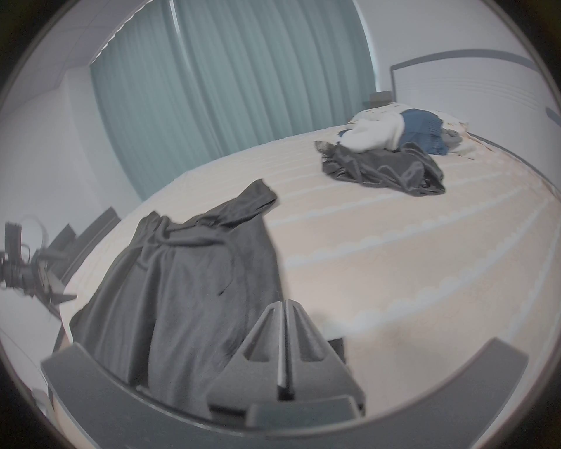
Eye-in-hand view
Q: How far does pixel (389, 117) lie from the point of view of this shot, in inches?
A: 10.0 in
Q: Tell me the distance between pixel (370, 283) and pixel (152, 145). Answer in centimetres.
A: 233.1 cm
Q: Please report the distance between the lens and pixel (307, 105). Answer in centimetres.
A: 117.8 cm
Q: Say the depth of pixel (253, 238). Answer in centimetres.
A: 19.8 cm
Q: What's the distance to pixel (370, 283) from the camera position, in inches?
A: 4.6 in
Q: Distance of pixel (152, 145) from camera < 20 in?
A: no
